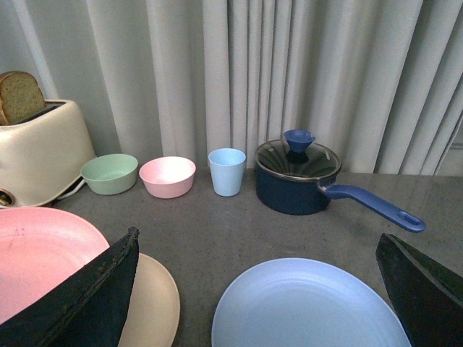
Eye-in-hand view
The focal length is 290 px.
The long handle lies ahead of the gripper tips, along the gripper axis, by 25.8 cm.
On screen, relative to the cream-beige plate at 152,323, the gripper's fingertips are higher.
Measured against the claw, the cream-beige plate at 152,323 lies left.
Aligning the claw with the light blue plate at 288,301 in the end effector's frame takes 6.7 cm right and 26.6 cm down.
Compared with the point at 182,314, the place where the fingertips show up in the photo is higher.
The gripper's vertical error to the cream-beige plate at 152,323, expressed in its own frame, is 25.9 cm down.
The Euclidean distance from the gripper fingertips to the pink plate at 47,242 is 34.0 cm.
